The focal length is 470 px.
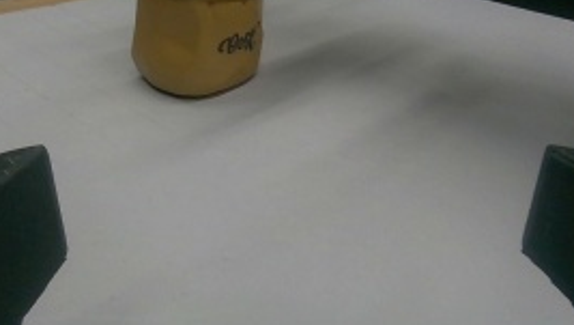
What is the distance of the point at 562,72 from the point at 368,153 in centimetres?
24.1

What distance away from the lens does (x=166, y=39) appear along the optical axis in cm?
27.3

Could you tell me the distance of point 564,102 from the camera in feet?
1.152

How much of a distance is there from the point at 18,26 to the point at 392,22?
1.074ft

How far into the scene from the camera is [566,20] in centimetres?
52.4

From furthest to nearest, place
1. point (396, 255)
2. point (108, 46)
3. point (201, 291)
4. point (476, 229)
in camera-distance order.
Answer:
point (108, 46)
point (476, 229)
point (396, 255)
point (201, 291)

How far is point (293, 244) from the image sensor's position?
19.7cm

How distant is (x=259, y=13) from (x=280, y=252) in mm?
168

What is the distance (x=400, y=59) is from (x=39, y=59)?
27.0 centimetres

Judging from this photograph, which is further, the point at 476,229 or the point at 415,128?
the point at 415,128

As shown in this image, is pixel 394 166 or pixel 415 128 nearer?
pixel 394 166

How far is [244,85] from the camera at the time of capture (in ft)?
1.039

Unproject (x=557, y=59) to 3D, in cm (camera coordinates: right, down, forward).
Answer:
(24.0, -9.1, 42.6)

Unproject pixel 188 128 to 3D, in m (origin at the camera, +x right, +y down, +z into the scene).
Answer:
(-0.056, -0.019, 0.264)

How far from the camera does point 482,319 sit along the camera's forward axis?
0.175m

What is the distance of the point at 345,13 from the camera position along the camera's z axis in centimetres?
47.0

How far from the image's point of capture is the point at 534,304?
184 millimetres

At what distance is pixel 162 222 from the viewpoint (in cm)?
19.8

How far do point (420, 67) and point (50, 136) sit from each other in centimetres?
27.3

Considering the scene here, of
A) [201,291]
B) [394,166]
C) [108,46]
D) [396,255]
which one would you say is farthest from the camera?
[108,46]

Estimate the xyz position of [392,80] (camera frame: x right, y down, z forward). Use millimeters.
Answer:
(77, -60, 351)

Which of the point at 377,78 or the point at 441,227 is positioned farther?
the point at 377,78

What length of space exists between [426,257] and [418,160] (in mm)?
77
